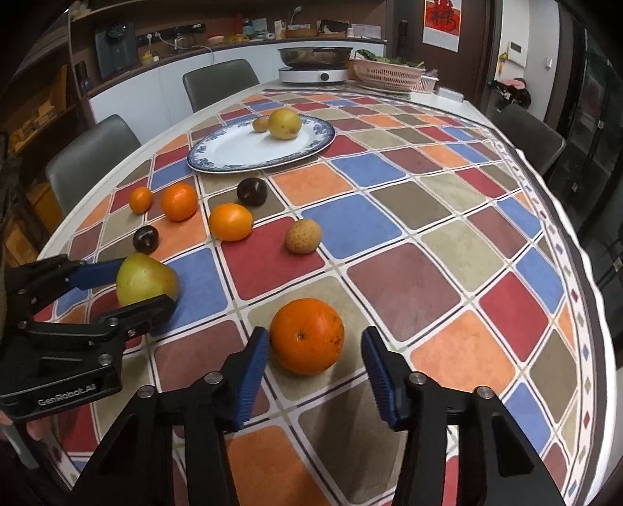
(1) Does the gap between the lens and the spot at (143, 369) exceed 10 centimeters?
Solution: yes
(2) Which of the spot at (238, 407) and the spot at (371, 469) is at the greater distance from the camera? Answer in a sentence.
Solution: In this photo, of the spot at (238, 407) and the spot at (371, 469), the more distant one is the spot at (371, 469).
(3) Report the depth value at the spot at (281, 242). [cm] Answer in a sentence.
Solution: In this image, the depth of the spot at (281, 242) is roughly 19.3 centimeters.
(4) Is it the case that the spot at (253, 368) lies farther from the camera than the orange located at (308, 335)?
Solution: no
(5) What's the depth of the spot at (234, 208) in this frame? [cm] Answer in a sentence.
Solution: The depth of the spot at (234, 208) is 17.9 centimeters.
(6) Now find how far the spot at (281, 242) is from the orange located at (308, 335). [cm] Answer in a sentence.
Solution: Going straight from the orange located at (308, 335) to the spot at (281, 242) covers 10.0 centimeters.
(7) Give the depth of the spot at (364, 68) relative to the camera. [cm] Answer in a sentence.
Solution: The camera sees the spot at (364, 68) at a depth of 52.1 centimeters.
